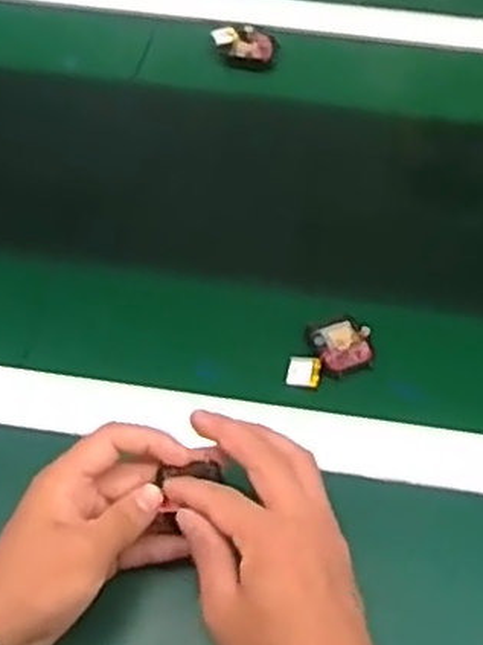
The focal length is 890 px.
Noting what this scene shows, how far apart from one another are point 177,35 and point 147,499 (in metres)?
0.461

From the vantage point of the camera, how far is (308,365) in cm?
57.8

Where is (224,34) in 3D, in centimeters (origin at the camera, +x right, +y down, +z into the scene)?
(-1.4, -24.5, 77.2)

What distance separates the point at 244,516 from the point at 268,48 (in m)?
0.475

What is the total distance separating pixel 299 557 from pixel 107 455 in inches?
4.50

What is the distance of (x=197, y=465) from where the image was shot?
471 millimetres

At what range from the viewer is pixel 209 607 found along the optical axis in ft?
1.410

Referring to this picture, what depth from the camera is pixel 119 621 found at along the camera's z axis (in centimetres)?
48.1

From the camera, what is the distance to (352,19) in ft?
2.672

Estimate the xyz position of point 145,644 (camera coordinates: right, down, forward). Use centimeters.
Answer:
(-5.1, 17.3, 47.5)

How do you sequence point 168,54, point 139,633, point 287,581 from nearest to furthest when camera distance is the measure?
1. point 287,581
2. point 139,633
3. point 168,54

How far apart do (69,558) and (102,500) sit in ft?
0.151

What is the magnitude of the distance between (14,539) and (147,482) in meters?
0.073

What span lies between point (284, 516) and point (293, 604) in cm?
4.2

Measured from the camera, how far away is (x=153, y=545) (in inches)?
19.05

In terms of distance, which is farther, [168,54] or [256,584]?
[168,54]

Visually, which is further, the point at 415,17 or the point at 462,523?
the point at 415,17

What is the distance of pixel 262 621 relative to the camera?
16.15 inches

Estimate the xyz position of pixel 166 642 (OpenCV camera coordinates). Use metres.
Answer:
(-0.040, 0.172, 0.474)

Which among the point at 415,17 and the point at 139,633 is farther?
the point at 415,17

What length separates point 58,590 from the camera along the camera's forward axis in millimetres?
429

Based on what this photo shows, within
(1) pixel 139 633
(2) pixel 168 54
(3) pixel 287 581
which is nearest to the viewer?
(3) pixel 287 581

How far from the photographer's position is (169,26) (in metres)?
0.778
